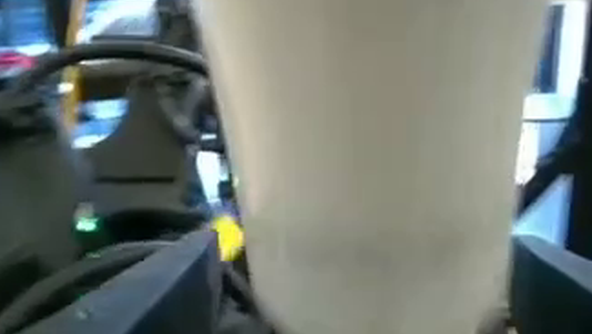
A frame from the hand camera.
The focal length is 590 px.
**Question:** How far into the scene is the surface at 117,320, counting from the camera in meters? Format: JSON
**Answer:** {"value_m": 0.072}

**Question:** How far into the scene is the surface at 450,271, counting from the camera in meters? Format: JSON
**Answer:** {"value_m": 0.079}

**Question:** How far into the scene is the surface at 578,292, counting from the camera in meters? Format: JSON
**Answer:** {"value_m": 0.079}

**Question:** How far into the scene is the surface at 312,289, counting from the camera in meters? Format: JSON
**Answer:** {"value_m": 0.084}

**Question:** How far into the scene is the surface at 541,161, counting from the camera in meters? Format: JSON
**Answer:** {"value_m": 0.666}

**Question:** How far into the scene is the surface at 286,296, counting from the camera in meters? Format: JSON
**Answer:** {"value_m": 0.088}

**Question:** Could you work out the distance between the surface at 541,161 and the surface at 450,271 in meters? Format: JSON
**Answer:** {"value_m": 0.641}

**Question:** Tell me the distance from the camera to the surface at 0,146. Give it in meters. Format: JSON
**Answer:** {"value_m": 0.180}

